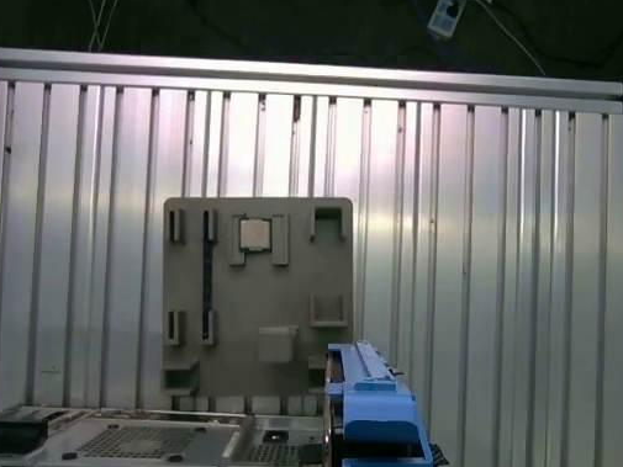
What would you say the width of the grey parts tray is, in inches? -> 8.1
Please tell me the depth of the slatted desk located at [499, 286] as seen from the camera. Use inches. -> 21.9
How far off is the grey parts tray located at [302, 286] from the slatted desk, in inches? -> 8.7
